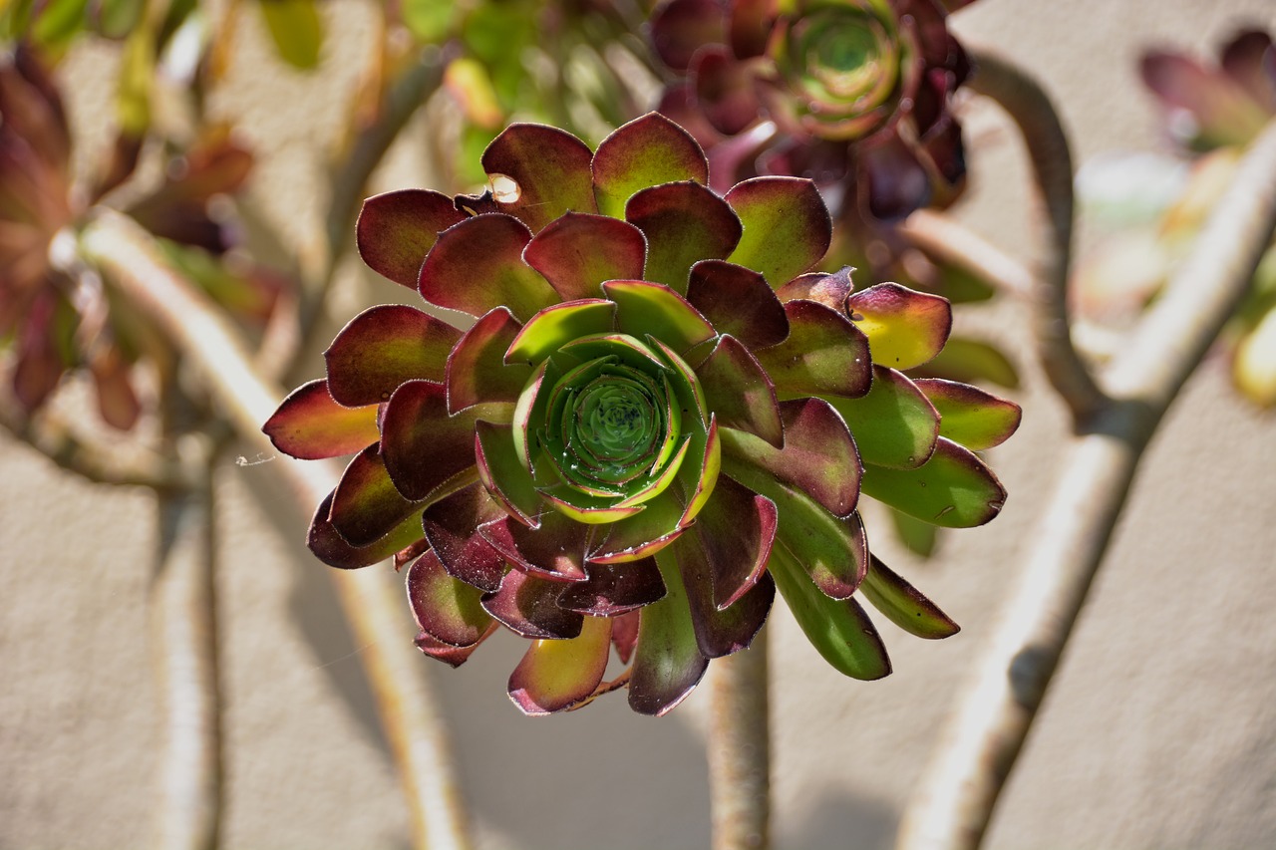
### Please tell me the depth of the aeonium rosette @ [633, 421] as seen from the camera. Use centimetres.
That's 28.3 centimetres.

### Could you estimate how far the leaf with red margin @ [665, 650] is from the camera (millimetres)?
The camera is 289 millimetres from the leaf with red margin @ [665, 650].

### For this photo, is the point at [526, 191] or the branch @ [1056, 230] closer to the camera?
It looks like the point at [526, 191] is nearer.

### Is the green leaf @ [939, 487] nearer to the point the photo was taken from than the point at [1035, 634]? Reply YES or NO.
YES

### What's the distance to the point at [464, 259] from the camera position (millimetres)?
Looks like 270 millimetres.

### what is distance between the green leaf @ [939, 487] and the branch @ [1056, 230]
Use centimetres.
15.6 centimetres

